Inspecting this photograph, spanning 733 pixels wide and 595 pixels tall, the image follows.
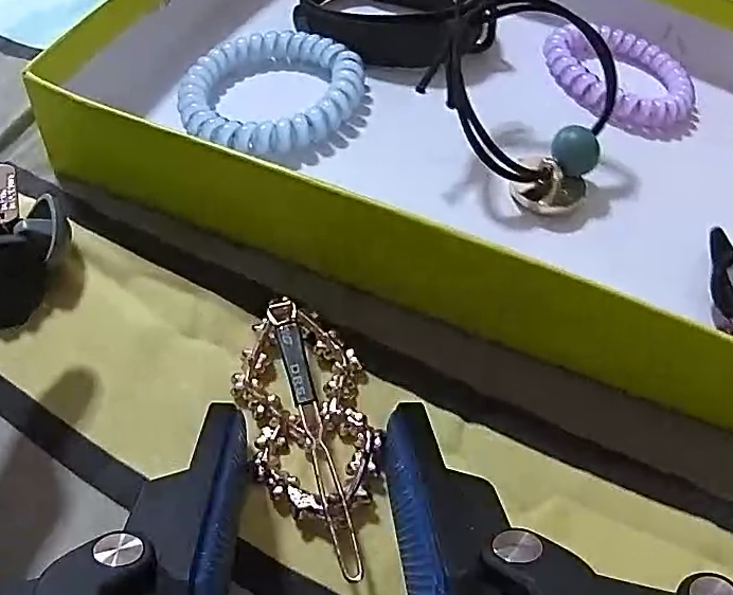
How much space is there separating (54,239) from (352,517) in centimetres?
9.1

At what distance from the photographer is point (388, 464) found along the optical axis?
11.4 centimetres

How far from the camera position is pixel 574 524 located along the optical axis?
0.12m

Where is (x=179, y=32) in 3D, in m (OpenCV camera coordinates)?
(-0.060, -0.086, 0.192)

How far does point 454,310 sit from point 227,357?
49mm

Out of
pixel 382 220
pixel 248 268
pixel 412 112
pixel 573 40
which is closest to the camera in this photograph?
pixel 382 220

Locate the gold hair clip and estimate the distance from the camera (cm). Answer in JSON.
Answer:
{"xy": [310, 431], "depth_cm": 12.4}

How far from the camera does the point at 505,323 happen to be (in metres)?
0.13

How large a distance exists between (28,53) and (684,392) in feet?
0.75

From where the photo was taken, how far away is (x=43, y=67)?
0.14m

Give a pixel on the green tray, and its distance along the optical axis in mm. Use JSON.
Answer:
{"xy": [528, 293], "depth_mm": 120}

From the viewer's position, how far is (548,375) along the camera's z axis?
0.14m

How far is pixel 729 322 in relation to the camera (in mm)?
131

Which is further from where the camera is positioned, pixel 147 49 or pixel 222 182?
pixel 147 49

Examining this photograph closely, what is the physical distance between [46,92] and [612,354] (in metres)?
0.14

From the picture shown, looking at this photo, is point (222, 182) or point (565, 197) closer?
point (222, 182)

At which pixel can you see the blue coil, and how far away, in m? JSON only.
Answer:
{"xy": [273, 92], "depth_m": 0.183}

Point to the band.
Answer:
(390,2)

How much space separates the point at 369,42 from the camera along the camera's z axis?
18.5 centimetres

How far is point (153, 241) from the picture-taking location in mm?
152

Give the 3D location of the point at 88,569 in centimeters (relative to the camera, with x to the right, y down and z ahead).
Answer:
(-3.3, 3.4, 7.0)
